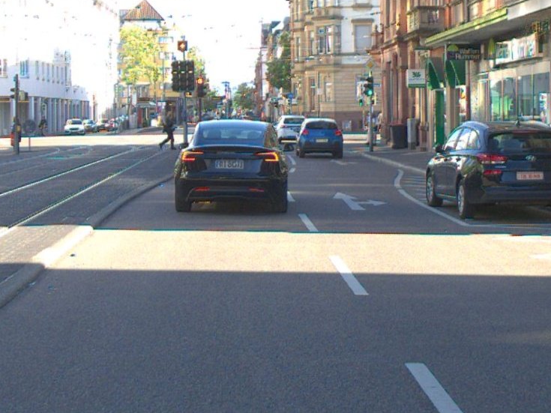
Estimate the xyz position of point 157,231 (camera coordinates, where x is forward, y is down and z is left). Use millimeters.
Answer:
(16462, 313, 1594)

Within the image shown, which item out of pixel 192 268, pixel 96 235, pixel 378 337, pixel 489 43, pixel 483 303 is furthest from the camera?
pixel 489 43

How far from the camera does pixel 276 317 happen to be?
9.64m

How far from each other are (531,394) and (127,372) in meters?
2.44

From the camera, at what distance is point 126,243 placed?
14836 millimetres

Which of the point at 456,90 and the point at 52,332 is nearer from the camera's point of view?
the point at 52,332

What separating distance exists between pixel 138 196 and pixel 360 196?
448 centimetres

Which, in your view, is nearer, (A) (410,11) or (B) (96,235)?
(B) (96,235)

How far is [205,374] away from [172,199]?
15.6 meters

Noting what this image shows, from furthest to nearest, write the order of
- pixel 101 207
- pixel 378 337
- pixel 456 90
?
pixel 456 90, pixel 101 207, pixel 378 337

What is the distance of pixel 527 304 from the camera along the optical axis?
10456 millimetres

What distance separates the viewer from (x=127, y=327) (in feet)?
29.9

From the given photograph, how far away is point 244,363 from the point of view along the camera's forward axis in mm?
7833

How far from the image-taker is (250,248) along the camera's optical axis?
47.7ft

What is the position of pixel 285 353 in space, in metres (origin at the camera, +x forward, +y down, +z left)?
(8.23, 0.94, -0.07)

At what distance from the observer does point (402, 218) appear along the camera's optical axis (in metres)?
19.0

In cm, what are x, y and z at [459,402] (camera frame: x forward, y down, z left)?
(687, 104, -103)

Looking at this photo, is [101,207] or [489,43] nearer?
[101,207]

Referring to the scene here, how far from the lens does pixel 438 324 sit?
371 inches

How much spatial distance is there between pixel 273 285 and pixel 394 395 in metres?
4.52

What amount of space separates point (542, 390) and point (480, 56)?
31.2m

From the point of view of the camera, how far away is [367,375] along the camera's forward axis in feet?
24.4

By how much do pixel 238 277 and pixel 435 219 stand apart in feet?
24.4
